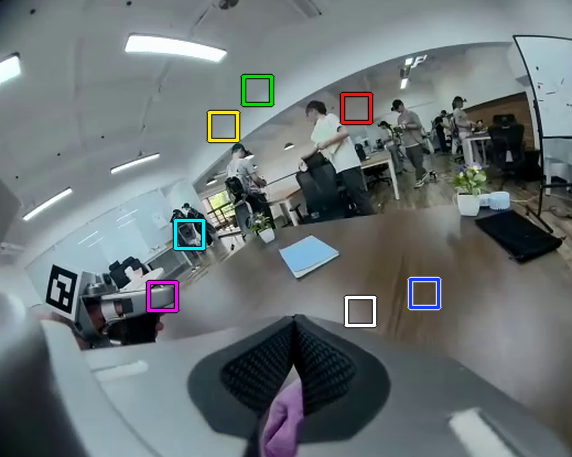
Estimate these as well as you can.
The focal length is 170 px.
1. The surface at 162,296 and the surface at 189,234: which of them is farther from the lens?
surface at 189,234
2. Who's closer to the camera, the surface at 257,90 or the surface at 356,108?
surface at 257,90
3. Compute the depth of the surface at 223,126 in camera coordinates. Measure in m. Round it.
3.4
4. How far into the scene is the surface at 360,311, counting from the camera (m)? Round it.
0.3
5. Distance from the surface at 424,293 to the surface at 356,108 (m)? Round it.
5.5
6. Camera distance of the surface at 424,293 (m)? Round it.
0.2
